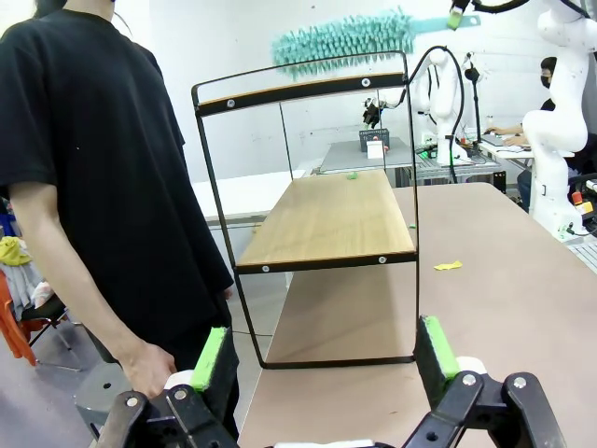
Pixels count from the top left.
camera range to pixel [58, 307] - 159.0 cm.
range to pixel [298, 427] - 32.9 cm.
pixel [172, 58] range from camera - 204.6 cm.
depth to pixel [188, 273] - 52.6 cm.
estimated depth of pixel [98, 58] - 39.3 cm.
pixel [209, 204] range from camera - 130.0 cm.
